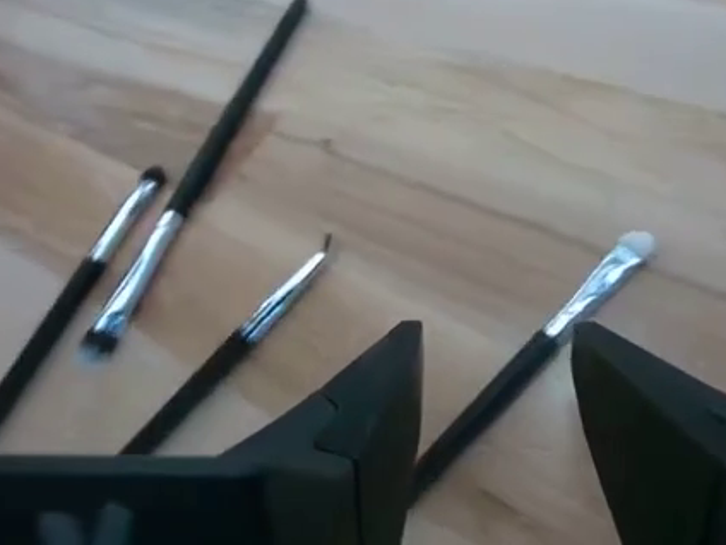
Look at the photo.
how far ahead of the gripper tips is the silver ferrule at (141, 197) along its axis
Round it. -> About 8cm
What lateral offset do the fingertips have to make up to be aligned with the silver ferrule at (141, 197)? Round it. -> Left: 11cm
